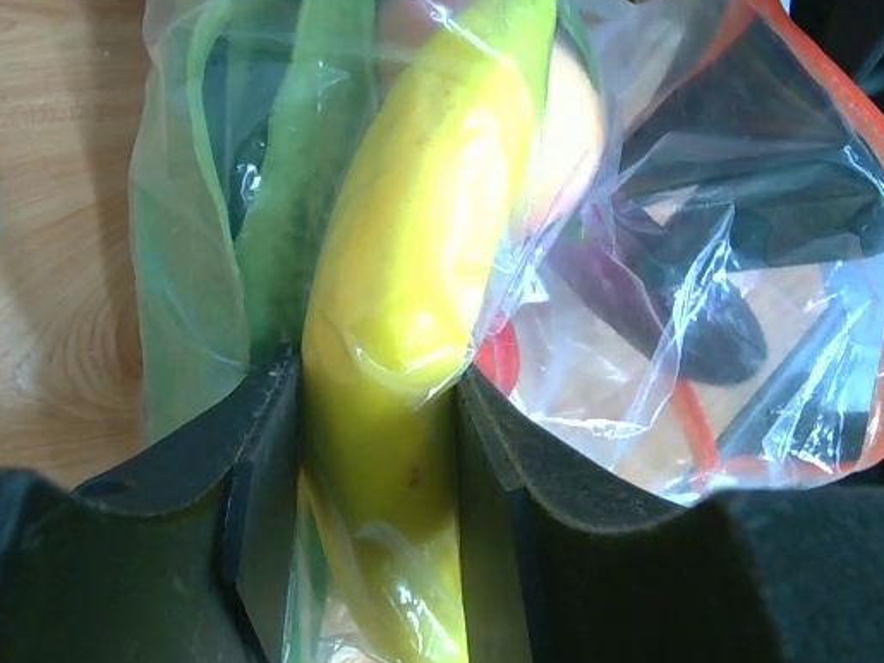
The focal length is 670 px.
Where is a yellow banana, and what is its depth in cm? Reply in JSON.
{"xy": [436, 172], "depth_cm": 11.8}
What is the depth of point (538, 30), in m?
0.13
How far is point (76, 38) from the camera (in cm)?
17.8
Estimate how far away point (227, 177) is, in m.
0.14
